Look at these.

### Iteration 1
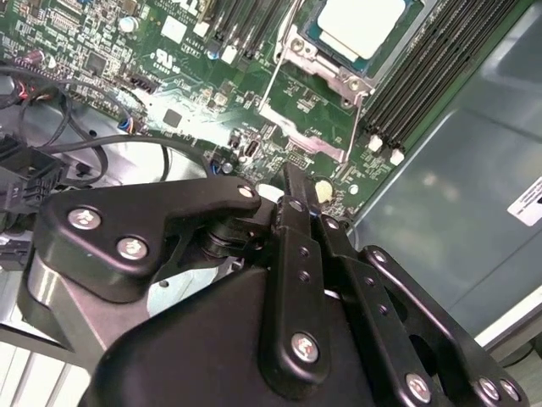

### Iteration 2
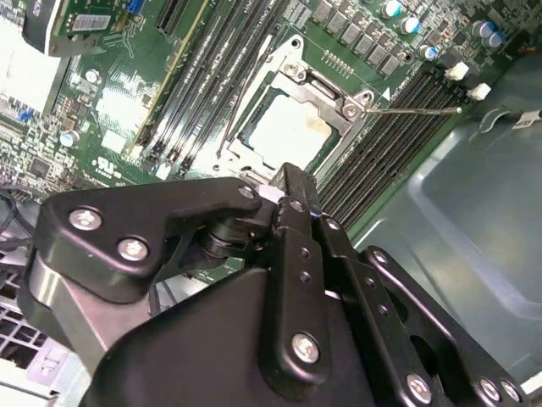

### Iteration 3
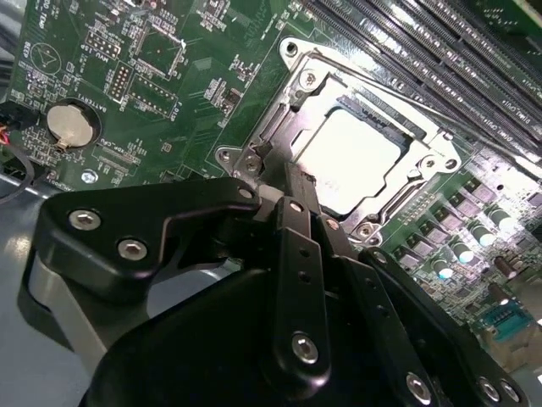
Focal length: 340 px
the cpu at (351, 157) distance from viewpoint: 0.155m
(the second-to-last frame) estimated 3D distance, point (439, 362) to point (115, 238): 0.090m
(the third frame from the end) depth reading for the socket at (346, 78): 0.226m
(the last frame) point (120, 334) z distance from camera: 0.064m
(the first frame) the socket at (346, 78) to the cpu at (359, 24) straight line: 0.033m
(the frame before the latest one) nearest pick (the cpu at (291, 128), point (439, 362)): point (439, 362)
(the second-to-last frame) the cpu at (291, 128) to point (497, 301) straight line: 0.145m
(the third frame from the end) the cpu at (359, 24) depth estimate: 0.208m
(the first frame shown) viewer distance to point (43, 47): 0.216m
